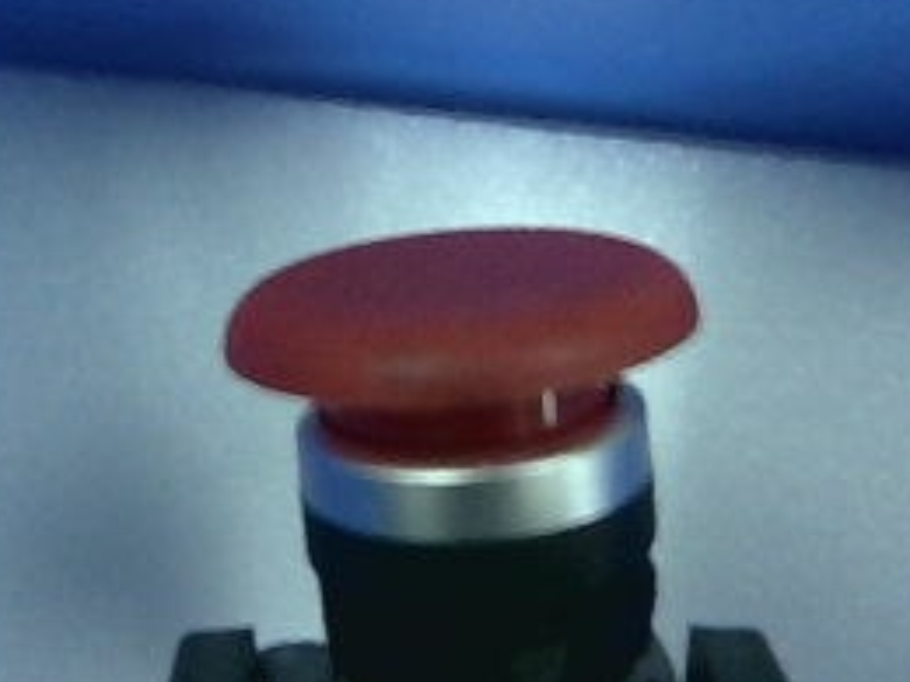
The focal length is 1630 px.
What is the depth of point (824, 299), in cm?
19.0
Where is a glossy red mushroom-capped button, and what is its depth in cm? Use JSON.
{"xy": [439, 337], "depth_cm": 12.8}
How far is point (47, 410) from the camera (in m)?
0.189
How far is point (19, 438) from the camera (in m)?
0.190
